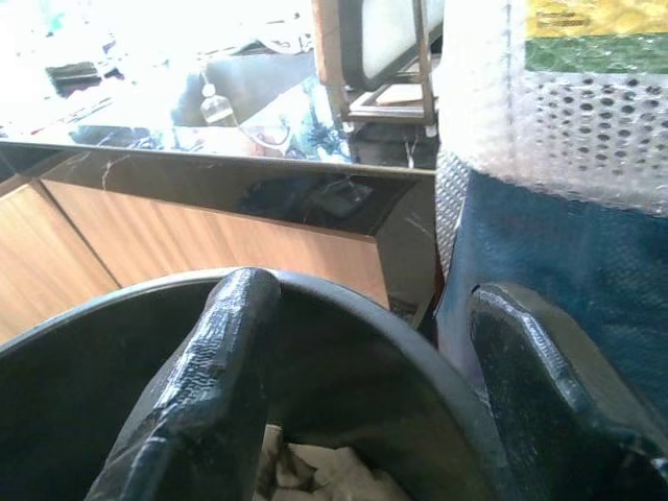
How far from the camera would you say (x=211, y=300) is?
8.2 cm

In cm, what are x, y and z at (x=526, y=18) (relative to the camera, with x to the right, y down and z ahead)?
(7.6, -9.4, 16.9)

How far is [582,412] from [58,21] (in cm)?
158.1

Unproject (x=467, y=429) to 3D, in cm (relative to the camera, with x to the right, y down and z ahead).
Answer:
(3.7, 5.0, 11.9)

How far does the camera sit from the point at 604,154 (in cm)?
18.7

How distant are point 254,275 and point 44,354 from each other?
0.203 meters

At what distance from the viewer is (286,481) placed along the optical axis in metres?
0.264

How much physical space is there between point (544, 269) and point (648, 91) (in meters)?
0.125

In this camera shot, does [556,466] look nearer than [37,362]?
Yes

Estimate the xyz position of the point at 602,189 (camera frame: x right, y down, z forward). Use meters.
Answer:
(0.126, -0.030, 0.199)

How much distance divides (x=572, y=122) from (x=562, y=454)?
167mm

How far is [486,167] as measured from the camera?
238mm

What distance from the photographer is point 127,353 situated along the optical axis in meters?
0.243

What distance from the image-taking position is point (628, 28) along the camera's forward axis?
151 millimetres

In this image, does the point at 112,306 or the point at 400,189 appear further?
the point at 400,189

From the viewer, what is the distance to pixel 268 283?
0.092 meters

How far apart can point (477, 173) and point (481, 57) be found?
0.287 feet

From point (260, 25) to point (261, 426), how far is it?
3.583ft

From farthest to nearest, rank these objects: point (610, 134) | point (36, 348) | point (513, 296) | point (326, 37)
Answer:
point (326, 37) > point (36, 348) > point (610, 134) > point (513, 296)

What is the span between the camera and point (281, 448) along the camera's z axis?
0.276 m

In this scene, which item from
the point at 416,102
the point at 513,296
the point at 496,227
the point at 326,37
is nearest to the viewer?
the point at 513,296

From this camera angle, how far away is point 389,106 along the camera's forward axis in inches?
18.52

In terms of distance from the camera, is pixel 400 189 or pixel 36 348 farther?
pixel 400 189
